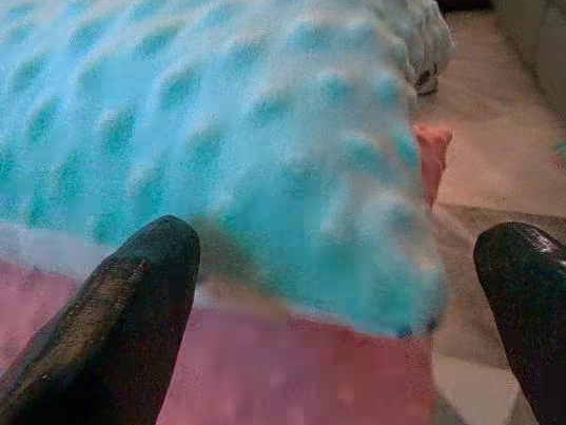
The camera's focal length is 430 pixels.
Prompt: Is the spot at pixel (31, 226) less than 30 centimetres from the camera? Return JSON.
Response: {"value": true}

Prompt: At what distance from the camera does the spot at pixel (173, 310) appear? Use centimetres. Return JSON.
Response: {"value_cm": 8.3}

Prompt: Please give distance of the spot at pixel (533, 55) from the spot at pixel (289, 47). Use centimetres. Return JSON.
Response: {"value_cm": 99.2}

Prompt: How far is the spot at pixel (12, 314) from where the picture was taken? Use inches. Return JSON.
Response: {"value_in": 7.0}

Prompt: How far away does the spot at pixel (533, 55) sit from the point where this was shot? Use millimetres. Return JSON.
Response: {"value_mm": 888}

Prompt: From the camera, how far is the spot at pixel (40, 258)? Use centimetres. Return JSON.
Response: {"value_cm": 12.3}

